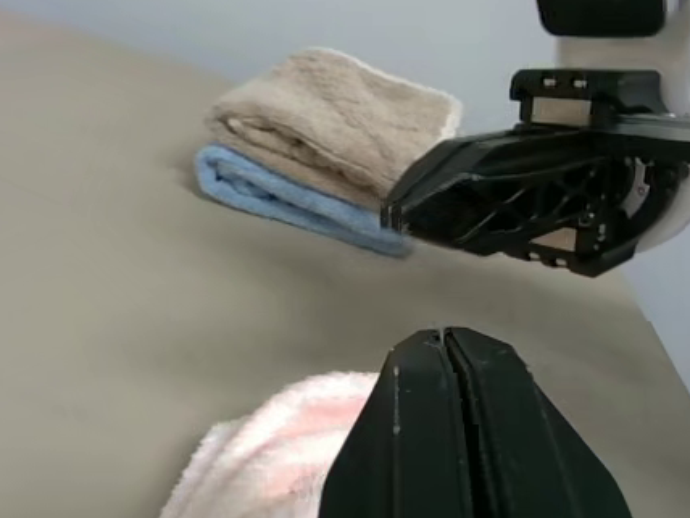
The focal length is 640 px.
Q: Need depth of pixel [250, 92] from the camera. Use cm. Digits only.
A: 41.5
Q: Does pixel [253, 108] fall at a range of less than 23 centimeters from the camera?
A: No.
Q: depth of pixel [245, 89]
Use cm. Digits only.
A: 42.2
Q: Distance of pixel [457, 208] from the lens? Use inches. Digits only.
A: 6.9
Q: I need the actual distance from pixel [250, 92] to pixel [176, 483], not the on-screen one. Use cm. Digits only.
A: 26.8
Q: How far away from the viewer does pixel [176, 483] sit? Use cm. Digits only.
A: 22.1
